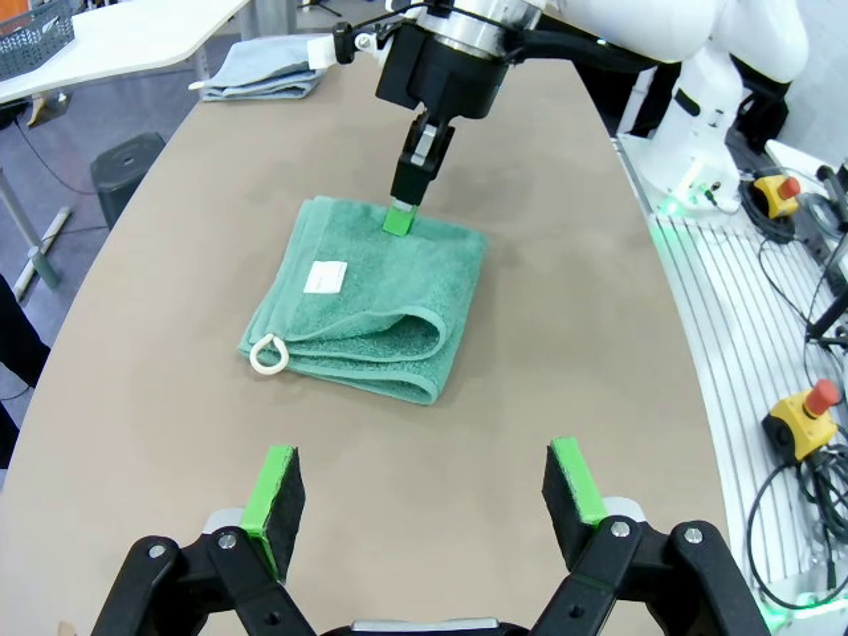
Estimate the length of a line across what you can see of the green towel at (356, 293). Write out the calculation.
True span ~ 16.8 cm
Edges: (278, 272), (465, 323)
Span in the image = sqrt((465 - 278)**2 + (323 - 272)**2) = 194 px
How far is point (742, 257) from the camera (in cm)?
69.5
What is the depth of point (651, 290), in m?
0.443
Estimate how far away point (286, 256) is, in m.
0.415
